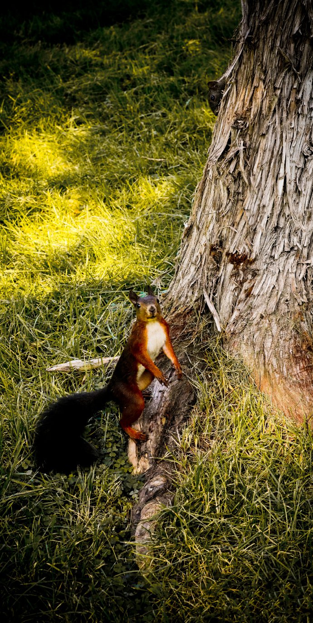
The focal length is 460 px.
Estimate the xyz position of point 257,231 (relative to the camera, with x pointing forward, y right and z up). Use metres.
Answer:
(2.41, 0.53, 0.42)

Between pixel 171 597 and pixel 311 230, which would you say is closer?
pixel 171 597

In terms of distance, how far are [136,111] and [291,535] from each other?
4507 mm

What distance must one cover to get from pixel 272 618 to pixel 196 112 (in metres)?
4.50

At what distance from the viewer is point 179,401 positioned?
2.43 m

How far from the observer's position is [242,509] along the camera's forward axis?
202 centimetres

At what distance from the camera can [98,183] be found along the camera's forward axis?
435 centimetres

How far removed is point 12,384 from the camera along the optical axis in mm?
2633

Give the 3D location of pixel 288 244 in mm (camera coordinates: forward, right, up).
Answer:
(2377, 684, 350)

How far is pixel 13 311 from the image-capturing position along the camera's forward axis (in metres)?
3.09

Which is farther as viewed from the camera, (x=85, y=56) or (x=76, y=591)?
(x=85, y=56)

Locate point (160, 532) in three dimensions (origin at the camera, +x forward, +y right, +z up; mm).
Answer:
(1983, 17, -958)

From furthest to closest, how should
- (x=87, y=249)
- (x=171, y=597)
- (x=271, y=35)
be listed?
(x=87, y=249)
(x=271, y=35)
(x=171, y=597)

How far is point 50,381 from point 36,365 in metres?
0.20

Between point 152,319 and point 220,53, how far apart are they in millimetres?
4616

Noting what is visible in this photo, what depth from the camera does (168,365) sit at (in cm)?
253

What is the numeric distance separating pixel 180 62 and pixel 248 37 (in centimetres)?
374

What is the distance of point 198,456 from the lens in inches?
87.3

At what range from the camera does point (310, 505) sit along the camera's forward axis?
204cm

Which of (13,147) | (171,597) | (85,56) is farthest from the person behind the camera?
(85,56)

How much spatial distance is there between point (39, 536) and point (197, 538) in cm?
69

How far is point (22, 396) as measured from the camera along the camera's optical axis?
2.57m

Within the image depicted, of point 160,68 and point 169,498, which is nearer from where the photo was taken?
point 169,498
